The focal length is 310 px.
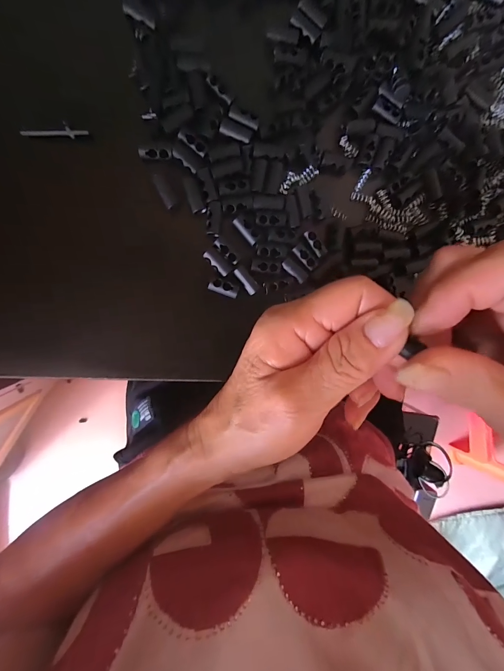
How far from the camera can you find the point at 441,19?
183 millimetres

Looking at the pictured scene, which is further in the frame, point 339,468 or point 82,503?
point 339,468

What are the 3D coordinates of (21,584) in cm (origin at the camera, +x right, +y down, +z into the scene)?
(-13.9, 15.0, 18.4)

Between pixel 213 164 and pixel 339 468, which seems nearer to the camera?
pixel 213 164

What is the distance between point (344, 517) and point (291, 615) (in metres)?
0.082

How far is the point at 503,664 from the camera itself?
6.25 inches

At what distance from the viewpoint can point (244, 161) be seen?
0.576 feet

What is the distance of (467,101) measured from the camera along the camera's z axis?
0.599ft

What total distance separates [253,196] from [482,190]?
15.1cm

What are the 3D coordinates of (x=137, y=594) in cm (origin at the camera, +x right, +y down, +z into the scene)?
(-6.6, 15.0, 17.6)

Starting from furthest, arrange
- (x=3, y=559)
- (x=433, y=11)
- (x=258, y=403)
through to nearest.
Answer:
(x=3, y=559), (x=433, y=11), (x=258, y=403)

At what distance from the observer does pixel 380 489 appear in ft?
0.894

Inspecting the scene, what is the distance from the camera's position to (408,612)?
170mm

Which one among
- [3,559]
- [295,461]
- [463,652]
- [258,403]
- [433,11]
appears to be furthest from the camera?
[295,461]

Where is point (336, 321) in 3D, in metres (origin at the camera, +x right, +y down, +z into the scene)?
(0.037, -0.006, 0.132)

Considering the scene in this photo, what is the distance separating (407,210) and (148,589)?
10.98 inches

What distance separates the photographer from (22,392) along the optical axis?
0.653 meters

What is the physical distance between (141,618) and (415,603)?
154 mm

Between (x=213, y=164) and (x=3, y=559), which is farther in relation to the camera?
(x=3, y=559)

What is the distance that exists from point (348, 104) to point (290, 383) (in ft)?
0.560

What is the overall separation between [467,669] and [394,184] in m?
0.263

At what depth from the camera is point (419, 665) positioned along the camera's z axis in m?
0.152

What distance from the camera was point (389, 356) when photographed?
0.125 m
